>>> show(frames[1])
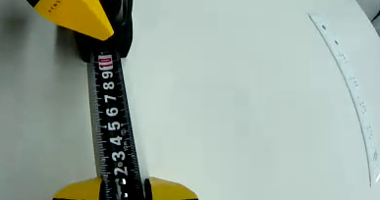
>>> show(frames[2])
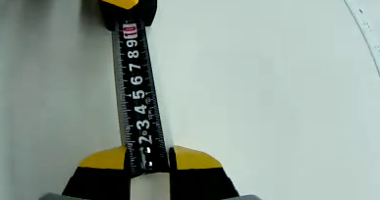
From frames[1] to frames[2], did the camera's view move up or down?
down
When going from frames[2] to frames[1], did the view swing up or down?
up
